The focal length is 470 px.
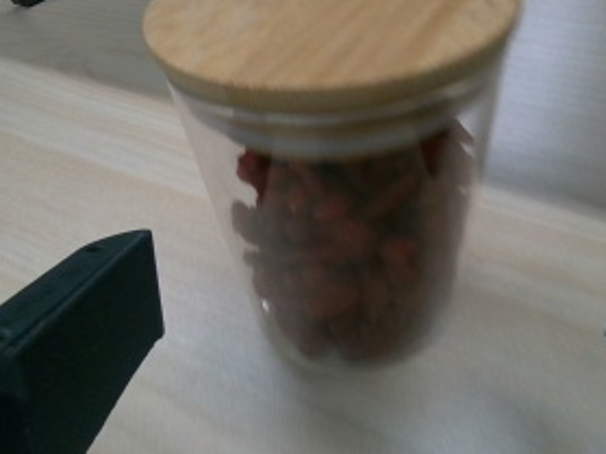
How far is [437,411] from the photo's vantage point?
16.0cm

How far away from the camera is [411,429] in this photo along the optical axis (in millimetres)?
158

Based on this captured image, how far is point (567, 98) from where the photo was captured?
260 mm

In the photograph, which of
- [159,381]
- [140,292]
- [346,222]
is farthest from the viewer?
[159,381]

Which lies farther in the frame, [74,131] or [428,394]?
[74,131]

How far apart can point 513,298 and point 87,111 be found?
0.909 ft

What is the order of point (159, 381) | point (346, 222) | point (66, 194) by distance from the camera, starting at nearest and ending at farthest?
point (346, 222) → point (159, 381) → point (66, 194)

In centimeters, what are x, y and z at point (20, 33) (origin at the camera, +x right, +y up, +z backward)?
(-23.5, 16.2, -40.8)

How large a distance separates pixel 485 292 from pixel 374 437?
7.2cm

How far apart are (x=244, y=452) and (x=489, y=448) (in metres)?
0.081

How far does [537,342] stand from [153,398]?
144 mm

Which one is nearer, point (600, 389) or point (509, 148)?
point (600, 389)

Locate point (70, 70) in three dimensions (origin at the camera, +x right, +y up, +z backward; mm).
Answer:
(-169, 115, -354)

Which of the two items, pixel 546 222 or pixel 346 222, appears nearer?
pixel 346 222

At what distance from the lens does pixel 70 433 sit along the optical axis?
7.1 cm

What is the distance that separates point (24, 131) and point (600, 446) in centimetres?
33.9

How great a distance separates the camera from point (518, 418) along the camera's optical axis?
0.506ft

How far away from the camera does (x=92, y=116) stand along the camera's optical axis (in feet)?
1.012

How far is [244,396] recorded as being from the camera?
0.575ft

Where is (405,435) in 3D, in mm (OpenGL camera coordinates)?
(34, -70, -157)

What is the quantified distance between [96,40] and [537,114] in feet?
1.092

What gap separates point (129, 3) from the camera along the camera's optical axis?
427mm

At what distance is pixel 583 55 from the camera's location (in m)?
0.287
